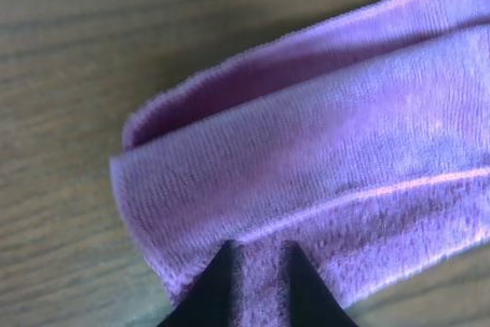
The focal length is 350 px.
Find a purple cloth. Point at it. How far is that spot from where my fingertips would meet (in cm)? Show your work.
Where the fingertips would meet: pixel (254, 257), depth ≈ 9.5 cm
Purple cloth: pixel (379, 139), depth ≈ 15.9 cm
Forward = object depth - fingertip depth = 15.9 - 9.5 = 6.4 cm
Right of the fingertips ≈ 5.6 cm
Down from the fingertips ≈ -3.1 cm
Distance = sqrt(forward^2 + right^2 + down^2) = sqrt(6.4^2 + 5.6^2 + (-3.1)^2) = 9.1 cm
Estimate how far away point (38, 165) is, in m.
0.156
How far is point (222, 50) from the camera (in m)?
0.172
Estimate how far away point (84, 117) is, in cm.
16.1
